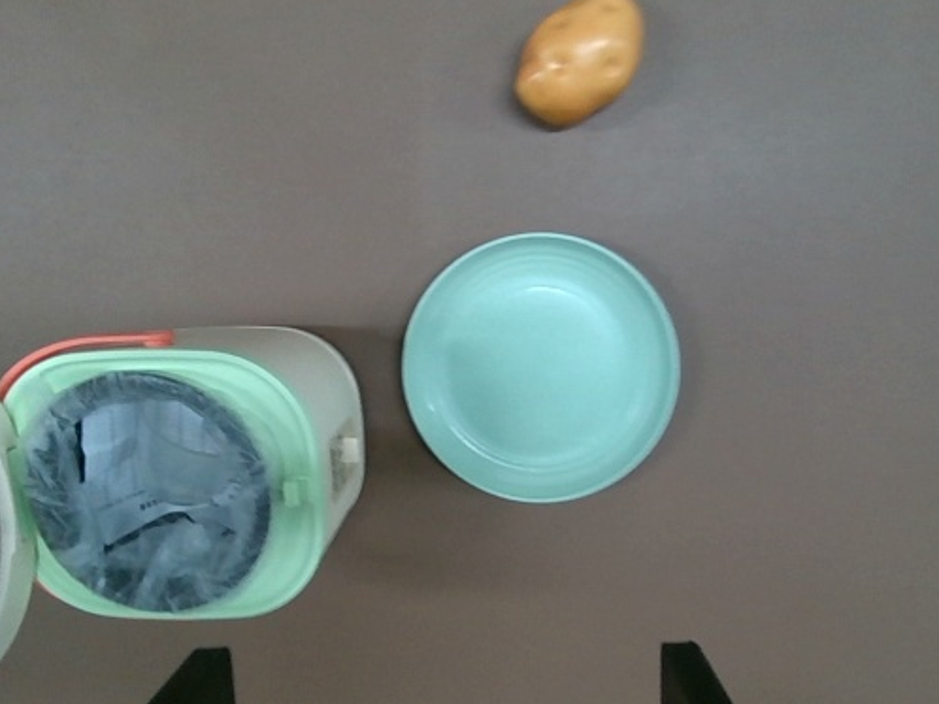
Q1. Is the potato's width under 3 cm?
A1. Nope

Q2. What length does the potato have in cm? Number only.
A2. 9.3

